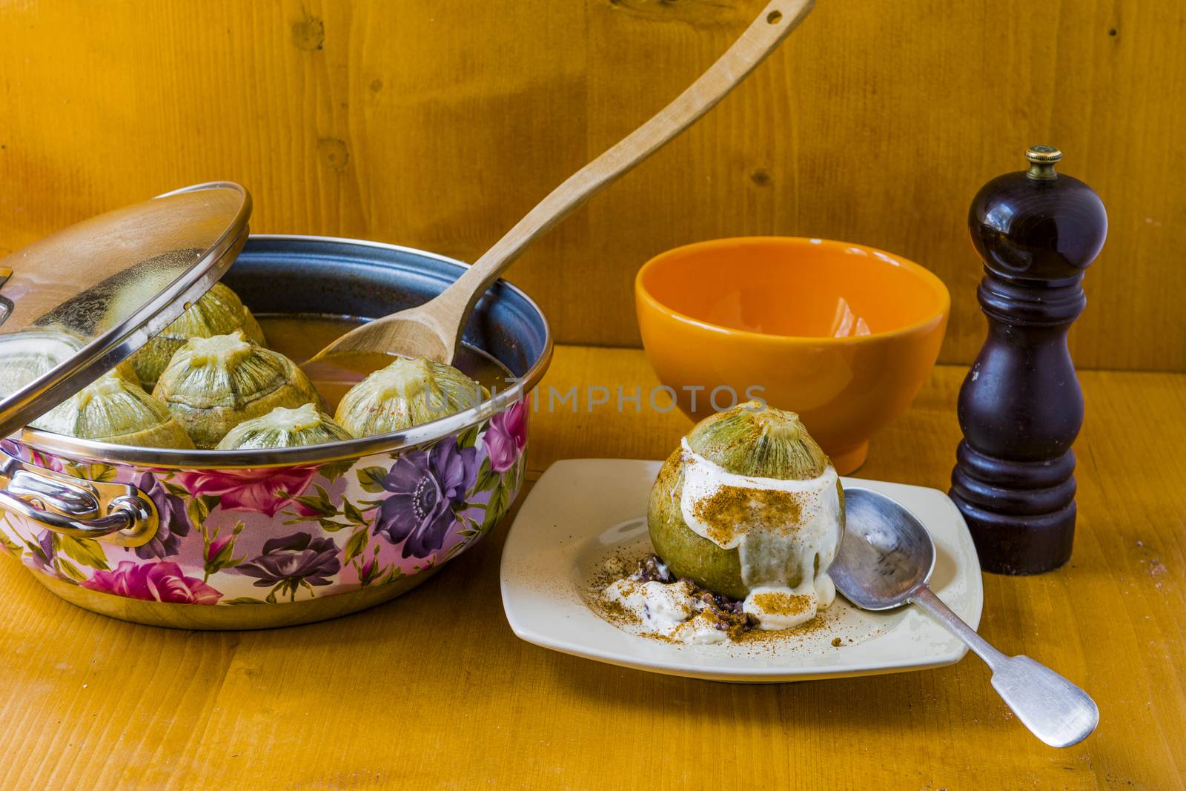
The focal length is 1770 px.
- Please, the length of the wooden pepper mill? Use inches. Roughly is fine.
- Approximately 8 in.
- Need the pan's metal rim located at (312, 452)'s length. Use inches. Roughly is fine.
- Approximately 9 in.
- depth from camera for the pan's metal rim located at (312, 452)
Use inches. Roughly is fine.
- Approximately 28 in.
